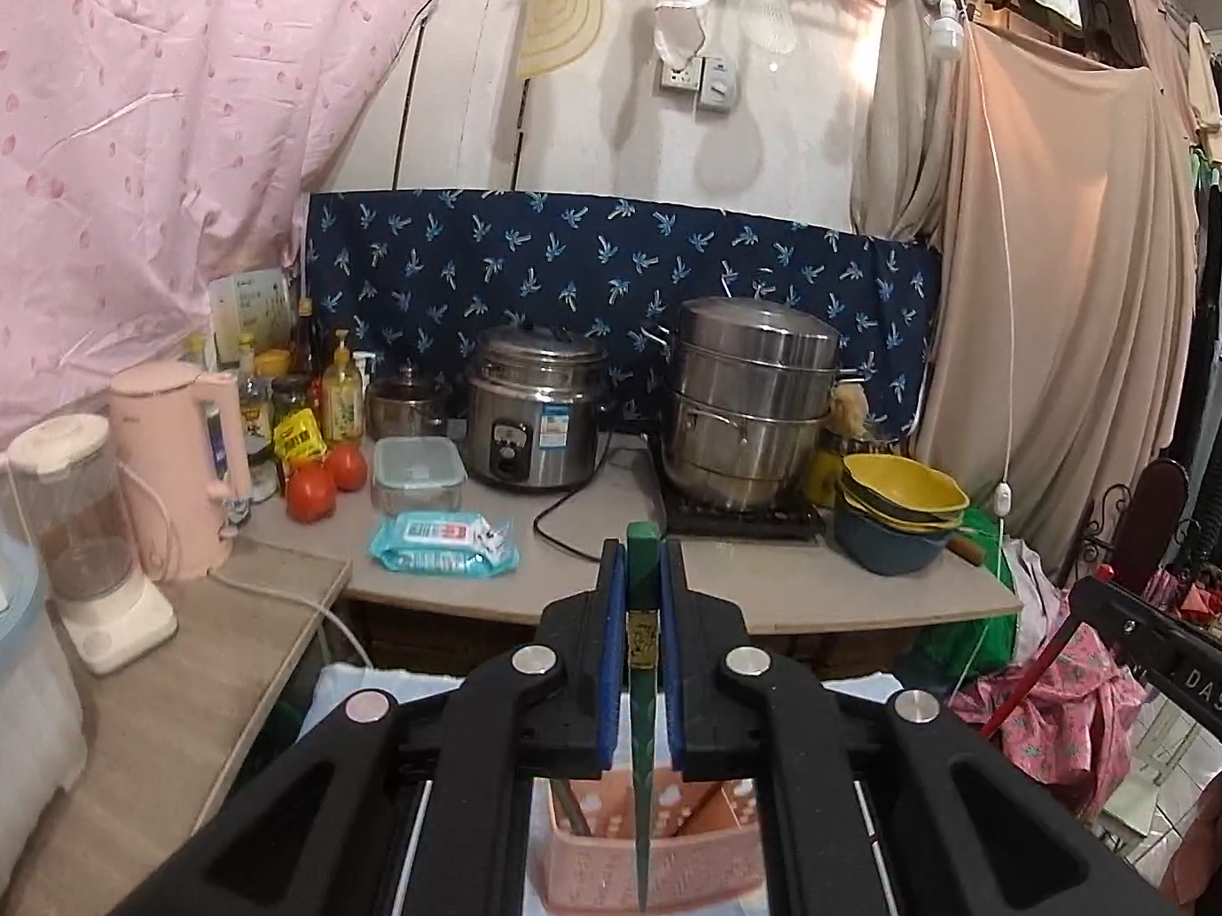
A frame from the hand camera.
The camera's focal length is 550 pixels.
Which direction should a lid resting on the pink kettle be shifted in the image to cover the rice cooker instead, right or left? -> right
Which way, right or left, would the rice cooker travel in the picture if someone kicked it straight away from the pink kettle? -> right
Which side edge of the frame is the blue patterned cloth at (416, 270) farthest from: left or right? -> right
